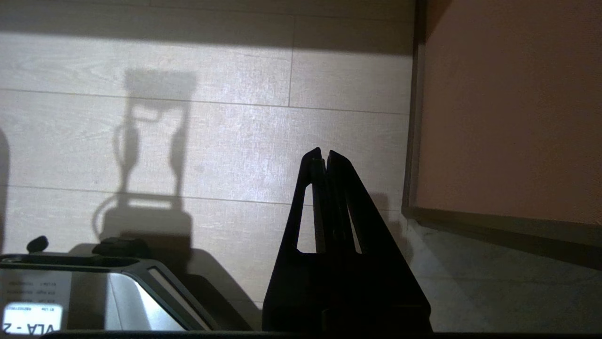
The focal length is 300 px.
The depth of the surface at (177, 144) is 24.1 inches.
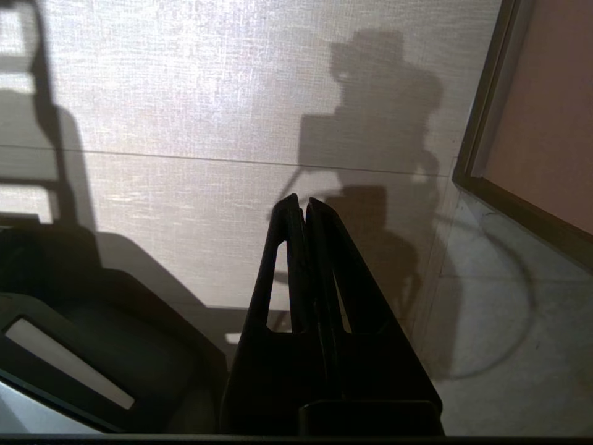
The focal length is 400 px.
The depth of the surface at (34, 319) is 12.0 inches.
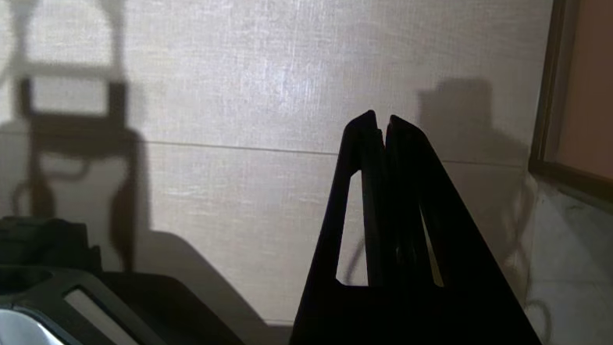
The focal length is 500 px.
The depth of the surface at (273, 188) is 22.2 inches.
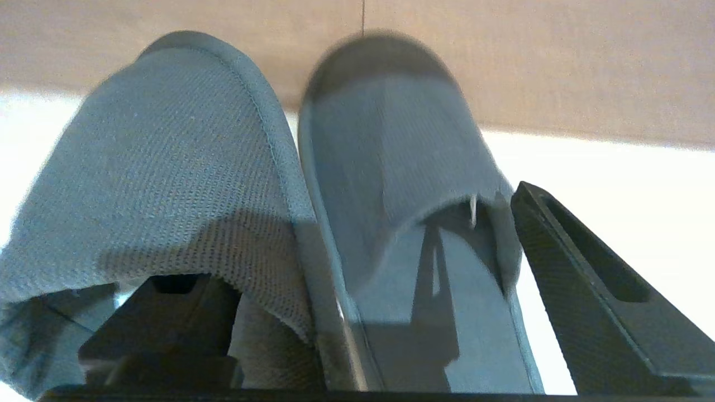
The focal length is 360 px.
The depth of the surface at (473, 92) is 10.5 inches.
